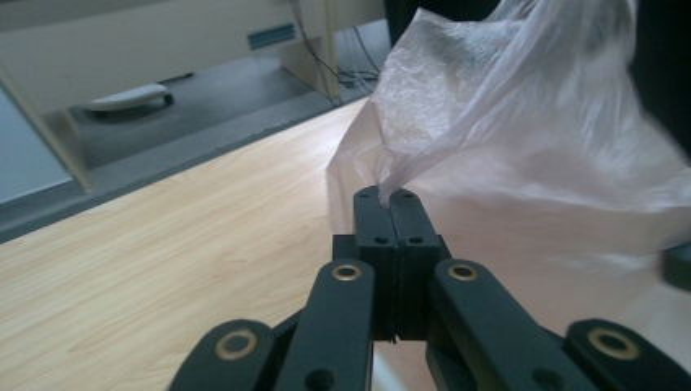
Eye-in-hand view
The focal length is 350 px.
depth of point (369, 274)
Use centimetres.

7.0 centimetres.

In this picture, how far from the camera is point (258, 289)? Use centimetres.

32.5 centimetres.

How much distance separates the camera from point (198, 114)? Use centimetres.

173.4 centimetres.

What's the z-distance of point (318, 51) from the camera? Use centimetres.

165.4 centimetres.

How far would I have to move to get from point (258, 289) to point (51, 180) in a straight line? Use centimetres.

137.6 centimetres.

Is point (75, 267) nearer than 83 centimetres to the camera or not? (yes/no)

Yes.

